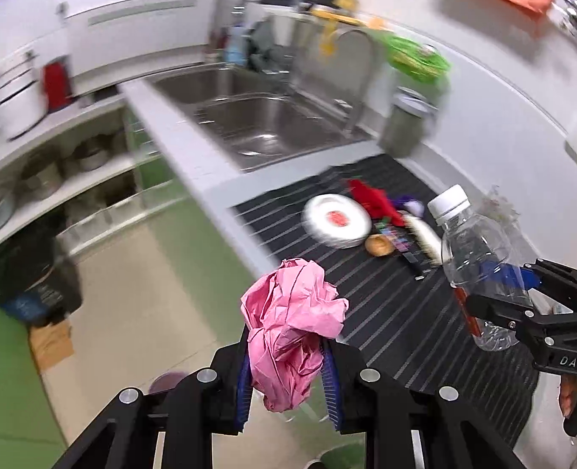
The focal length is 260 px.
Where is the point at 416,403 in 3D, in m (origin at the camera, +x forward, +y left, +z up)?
(0.063, -0.041, -0.053)

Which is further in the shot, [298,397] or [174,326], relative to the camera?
[174,326]

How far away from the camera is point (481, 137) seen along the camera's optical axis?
45.9 cm

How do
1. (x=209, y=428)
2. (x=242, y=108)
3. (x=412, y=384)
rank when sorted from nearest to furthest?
(x=209, y=428) → (x=412, y=384) → (x=242, y=108)

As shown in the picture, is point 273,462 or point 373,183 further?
point 273,462

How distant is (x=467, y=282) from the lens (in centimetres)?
15.2

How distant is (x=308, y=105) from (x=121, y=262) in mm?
1146

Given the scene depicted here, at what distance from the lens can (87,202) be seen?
42.84 inches

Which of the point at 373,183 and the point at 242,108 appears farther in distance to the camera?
the point at 242,108

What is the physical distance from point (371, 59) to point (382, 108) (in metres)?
0.175

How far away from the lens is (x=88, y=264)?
110.6 centimetres

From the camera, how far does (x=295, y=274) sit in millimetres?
108

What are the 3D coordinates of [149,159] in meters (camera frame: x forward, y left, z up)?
(0.634, 0.382, 0.218)

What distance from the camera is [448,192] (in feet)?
0.531

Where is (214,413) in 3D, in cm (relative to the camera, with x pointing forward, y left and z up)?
(6.4, 2.3, -5.4)

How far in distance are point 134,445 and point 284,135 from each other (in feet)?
2.666

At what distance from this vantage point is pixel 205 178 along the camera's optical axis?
41.7 centimetres

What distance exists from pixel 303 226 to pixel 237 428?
0.330 meters

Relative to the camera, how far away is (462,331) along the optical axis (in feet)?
1.033

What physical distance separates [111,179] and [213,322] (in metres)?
1.013

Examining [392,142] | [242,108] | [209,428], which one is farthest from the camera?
[242,108]

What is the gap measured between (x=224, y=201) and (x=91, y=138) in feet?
3.982

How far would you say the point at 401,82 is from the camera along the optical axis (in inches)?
22.08
